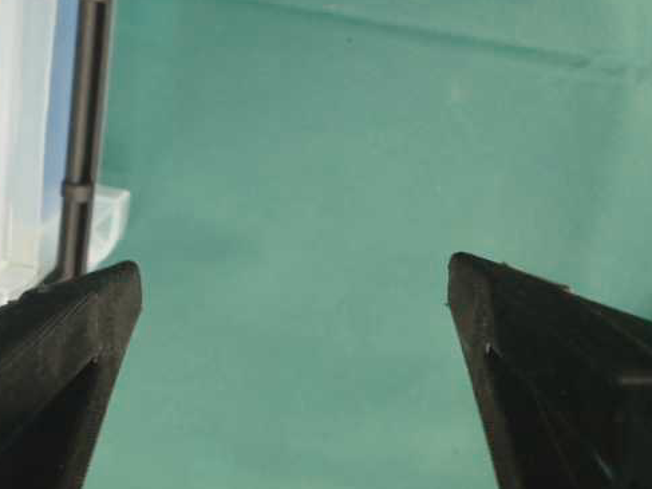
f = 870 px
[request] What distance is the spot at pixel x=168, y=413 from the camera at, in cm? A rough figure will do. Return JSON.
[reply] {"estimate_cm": 40}
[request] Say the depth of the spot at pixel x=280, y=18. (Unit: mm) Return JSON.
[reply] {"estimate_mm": 341}
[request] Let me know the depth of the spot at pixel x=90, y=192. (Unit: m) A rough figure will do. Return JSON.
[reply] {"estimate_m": 0.26}
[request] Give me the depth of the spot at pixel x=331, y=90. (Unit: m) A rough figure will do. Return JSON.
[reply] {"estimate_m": 0.35}
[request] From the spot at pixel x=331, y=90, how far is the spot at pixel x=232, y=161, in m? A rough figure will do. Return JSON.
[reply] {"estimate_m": 0.05}
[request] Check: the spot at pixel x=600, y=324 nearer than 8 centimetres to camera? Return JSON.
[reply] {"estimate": false}
